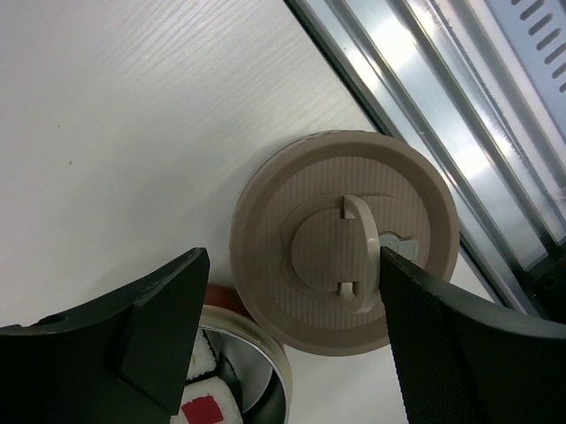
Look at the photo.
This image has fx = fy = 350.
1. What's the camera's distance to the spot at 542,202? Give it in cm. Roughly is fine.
About 24 centimetres.
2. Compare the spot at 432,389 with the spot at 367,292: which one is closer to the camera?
The spot at 432,389.
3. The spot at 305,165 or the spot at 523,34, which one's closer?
The spot at 305,165.
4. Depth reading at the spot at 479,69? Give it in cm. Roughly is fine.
About 22 centimetres.
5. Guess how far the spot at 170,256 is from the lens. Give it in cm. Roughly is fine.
About 22 centimetres.
